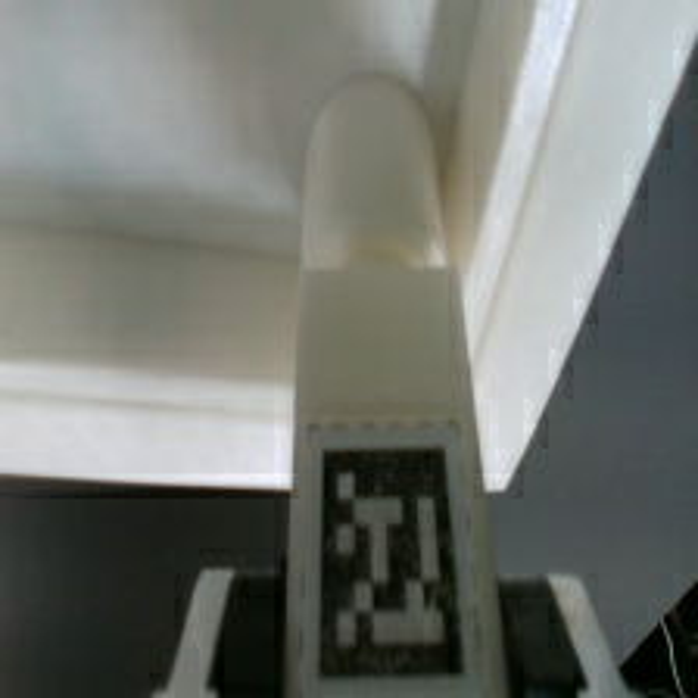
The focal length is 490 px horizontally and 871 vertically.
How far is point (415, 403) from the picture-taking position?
0.07 metres

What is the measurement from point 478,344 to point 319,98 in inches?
1.95

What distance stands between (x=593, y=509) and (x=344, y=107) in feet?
0.53

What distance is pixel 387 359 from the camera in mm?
76

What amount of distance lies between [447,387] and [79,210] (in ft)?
0.33

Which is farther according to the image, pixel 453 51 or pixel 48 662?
pixel 48 662

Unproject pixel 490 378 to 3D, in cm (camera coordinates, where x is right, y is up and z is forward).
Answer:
(3.4, -0.5, 12.1)

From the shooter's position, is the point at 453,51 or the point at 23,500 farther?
the point at 23,500

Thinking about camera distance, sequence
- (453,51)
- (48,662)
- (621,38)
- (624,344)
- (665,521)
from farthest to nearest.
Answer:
(48,662) → (665,521) → (624,344) → (453,51) → (621,38)

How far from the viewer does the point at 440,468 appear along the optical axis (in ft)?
0.23

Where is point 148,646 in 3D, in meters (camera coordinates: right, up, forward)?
(-0.112, -0.093, 0.269)

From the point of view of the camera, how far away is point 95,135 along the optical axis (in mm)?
118

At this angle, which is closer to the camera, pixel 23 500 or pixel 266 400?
pixel 266 400

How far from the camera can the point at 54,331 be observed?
0.12 m

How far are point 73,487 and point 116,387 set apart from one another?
95mm

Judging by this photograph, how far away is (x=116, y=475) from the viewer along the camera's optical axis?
0.13 metres

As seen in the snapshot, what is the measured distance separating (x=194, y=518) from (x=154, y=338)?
0.324ft

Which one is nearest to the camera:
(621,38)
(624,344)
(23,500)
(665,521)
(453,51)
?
(621,38)

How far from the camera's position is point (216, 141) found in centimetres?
11.9

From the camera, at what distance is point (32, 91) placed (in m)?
0.11

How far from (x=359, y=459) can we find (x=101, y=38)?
0.08 metres

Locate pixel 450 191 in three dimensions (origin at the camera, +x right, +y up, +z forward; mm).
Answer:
(23, 21, 118)

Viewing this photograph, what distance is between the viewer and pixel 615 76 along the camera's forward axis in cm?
8.4
